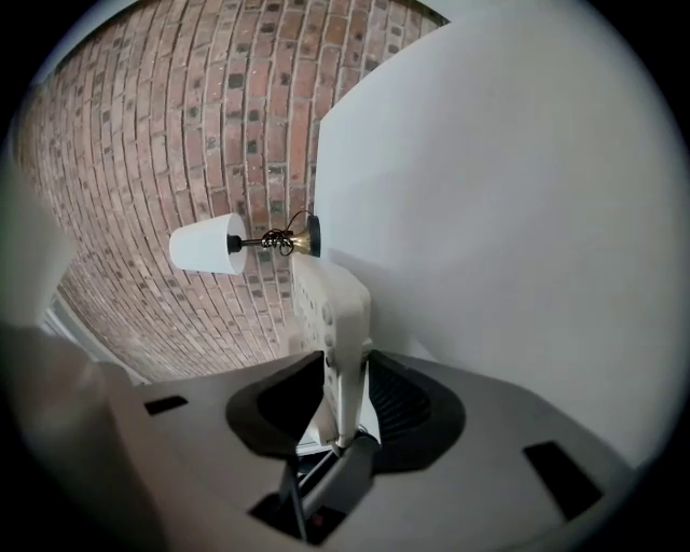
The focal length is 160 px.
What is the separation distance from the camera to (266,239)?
1.273 ft

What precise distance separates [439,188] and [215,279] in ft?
2.295

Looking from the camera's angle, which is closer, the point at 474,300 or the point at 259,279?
the point at 474,300

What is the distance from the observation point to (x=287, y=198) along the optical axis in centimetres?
44.1

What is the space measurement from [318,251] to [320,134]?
0.293 metres

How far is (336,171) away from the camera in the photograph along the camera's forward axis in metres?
0.234

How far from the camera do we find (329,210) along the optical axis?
297 millimetres

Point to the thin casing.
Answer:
(330, 314)

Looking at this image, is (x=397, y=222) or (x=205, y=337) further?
(x=205, y=337)

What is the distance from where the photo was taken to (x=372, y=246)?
0.509 feet

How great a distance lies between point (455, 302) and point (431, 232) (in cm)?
4.1

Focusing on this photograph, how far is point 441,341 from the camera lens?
0.274 ft

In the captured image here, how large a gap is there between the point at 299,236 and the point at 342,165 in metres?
0.235

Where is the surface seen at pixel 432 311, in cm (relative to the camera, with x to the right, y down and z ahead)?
(5.3, 2.3, 9.0)

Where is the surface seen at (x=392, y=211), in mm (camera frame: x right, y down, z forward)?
(37, -47, 118)

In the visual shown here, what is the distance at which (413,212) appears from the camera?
0.319 ft

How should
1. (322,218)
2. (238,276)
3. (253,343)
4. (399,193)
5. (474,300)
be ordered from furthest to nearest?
(253,343) > (238,276) > (322,218) > (399,193) > (474,300)

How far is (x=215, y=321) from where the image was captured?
2.076ft
